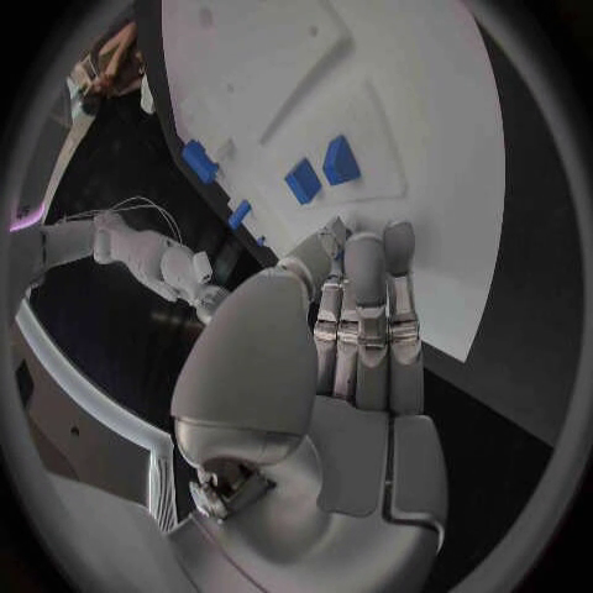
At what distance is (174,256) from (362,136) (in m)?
0.390

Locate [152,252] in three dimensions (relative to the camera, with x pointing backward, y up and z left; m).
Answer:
(-0.301, 0.084, 0.339)

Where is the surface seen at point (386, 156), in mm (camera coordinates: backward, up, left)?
(-63, 54, -42)

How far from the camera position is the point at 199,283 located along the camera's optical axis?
33.8cm

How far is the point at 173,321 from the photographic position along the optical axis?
112.5 centimetres

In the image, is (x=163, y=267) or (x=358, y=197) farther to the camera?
(x=163, y=267)

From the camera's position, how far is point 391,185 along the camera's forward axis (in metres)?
0.072

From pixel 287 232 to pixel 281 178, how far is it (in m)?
0.095

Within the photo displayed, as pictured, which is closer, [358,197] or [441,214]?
[441,214]

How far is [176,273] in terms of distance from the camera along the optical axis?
0.311 m

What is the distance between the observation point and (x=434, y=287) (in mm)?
100

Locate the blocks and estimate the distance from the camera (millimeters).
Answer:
(342,162), 73 millimeters

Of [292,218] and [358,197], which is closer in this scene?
[358,197]

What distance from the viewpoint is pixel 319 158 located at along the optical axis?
9.4 centimetres

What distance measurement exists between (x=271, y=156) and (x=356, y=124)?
0.095 meters

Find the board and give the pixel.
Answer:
(408, 100)

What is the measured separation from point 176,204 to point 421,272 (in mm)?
1012

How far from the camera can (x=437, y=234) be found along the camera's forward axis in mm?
73

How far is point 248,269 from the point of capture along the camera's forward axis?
1.327 meters
